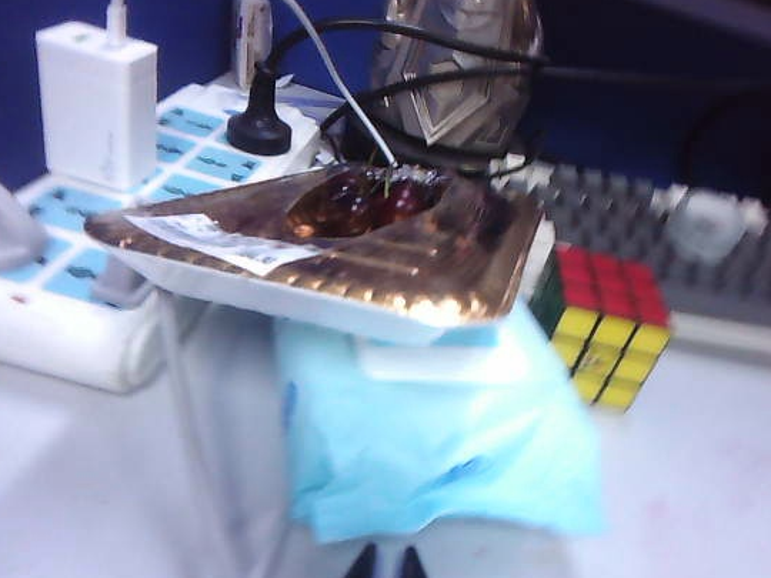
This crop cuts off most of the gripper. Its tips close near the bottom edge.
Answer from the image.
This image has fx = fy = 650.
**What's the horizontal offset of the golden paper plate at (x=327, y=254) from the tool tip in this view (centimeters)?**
left by 3.4 centimeters

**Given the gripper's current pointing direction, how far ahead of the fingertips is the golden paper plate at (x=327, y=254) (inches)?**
5.1 inches

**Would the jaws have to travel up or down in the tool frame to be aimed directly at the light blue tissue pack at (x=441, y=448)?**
down

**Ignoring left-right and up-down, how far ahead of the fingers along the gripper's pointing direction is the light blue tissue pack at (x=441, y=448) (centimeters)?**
11.0 centimeters

